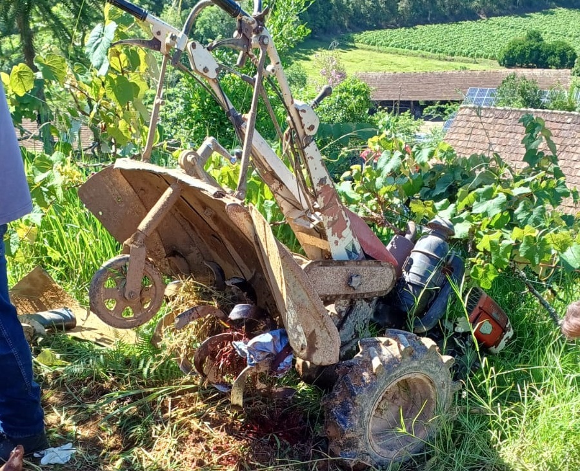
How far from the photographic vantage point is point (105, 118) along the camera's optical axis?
479cm

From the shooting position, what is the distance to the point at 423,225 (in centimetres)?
437

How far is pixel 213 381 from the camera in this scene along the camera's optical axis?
126 inches

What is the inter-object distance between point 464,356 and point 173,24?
366 centimetres

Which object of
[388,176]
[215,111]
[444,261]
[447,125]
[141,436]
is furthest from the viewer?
[447,125]

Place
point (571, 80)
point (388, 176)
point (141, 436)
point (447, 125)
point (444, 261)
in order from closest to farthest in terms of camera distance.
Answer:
point (141, 436) < point (444, 261) < point (388, 176) < point (447, 125) < point (571, 80)

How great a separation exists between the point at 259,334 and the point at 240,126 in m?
1.03

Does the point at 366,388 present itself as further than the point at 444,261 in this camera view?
No

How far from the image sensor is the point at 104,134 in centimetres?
517

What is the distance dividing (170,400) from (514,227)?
2497 millimetres

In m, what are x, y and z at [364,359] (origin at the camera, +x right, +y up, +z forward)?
(0.35, -0.59, 3.06)

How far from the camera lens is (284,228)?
4730 millimetres

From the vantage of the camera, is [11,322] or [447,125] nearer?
[11,322]

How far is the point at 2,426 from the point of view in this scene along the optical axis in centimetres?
289

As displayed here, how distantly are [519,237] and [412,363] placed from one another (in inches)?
52.6

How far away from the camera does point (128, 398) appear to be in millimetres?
3523

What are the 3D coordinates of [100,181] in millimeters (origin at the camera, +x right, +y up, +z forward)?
(-1009, 288, 3408)

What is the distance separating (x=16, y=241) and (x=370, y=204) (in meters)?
2.56

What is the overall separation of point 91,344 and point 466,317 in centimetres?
228

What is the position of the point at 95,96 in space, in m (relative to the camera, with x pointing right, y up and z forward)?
(-1.47, 1.05, 4.84)

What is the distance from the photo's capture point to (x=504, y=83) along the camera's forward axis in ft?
145

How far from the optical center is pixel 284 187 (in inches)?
132

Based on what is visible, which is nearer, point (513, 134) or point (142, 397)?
point (142, 397)
